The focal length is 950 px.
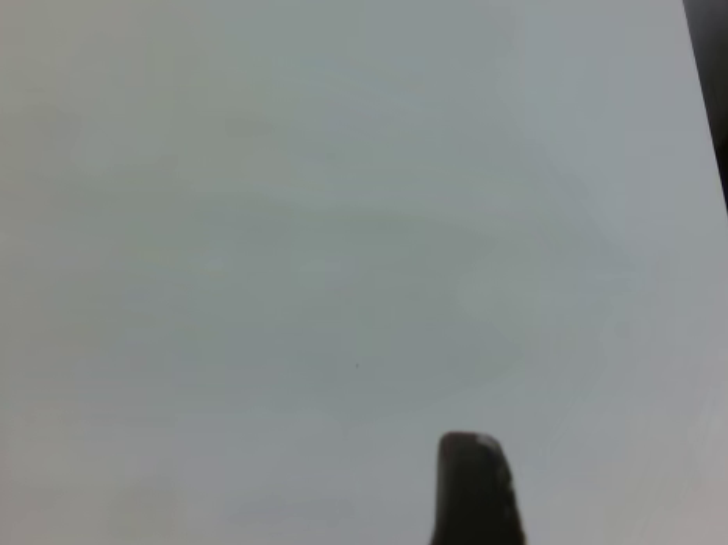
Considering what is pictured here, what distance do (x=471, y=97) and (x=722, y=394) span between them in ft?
0.699

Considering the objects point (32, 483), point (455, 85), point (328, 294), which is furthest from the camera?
point (455, 85)

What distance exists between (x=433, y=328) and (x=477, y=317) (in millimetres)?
24

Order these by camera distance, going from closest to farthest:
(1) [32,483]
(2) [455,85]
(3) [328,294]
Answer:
(1) [32,483], (3) [328,294], (2) [455,85]

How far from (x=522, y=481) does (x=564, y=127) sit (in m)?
0.216

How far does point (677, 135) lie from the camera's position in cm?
56.8

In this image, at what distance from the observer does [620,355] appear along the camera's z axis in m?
0.494

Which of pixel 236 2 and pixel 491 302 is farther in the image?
pixel 236 2

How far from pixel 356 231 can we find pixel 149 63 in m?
0.161

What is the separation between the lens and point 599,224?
0.531m

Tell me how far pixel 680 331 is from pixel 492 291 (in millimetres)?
98

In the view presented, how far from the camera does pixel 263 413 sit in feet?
1.487

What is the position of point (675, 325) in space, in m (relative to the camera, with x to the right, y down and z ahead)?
(0.162, 0.027, 0.507)

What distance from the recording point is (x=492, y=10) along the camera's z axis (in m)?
0.598

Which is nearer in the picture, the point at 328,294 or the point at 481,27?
the point at 328,294

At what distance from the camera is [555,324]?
1.633ft

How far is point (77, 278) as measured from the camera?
18.63 inches

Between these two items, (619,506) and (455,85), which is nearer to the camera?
(619,506)

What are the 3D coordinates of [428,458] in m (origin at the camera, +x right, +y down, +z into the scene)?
(0.030, 0.088, 0.454)

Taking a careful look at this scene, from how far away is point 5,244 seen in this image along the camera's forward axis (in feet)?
1.565

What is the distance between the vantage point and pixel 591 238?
1.726 feet

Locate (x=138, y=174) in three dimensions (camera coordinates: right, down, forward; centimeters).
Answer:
(-12.2, -5.3, 50.7)
